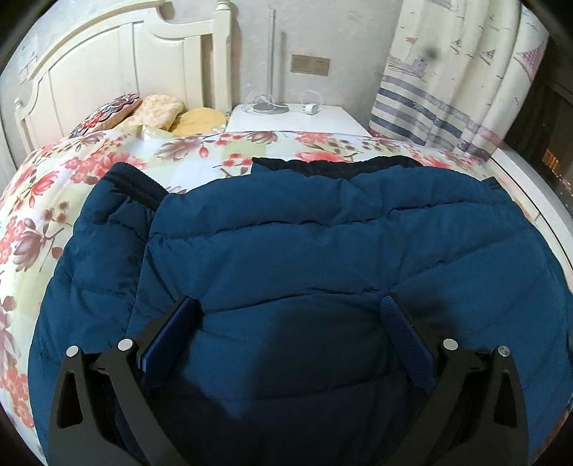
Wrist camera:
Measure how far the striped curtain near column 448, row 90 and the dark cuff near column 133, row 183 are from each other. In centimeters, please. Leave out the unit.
82.8
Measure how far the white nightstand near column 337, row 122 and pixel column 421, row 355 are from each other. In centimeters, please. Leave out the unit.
88.6
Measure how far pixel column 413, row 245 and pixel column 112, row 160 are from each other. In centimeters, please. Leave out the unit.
37.2
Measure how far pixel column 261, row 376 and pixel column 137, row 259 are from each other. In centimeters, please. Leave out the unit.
9.8
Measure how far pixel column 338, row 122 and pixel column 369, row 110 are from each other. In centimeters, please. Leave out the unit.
34.6
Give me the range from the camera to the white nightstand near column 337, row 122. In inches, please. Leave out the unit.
30.8
